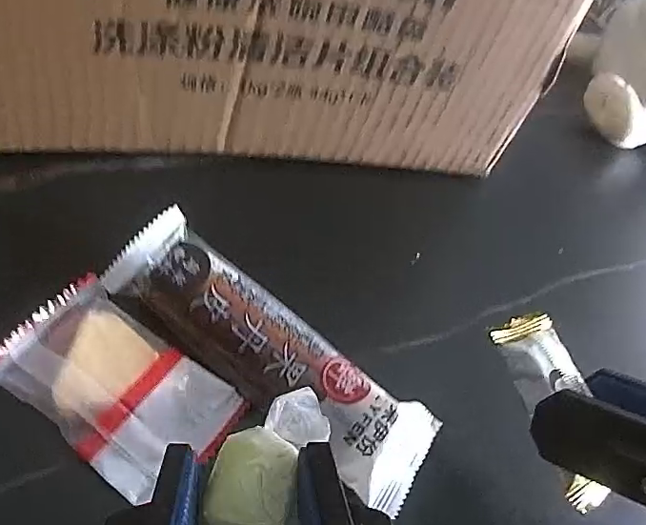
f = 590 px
The spot at pixel 288,404 has a depth from the camera of 5.2 inches.
The spot at pixel 114,434 has a depth from the camera of 5.4 inches.
The spot at pixel 617,267 has a depth from the camera of 10.6 inches.
The spot at pixel 108,387 has a depth from the camera of 5.6 inches.
The spot at pixel 152,99 has a depth from the camera of 7.8 inches.
The spot at pixel 9,472 has a depth from the camera of 5.0 inches.
The spot at pixel 124,352 is at a depth of 6.0 inches.
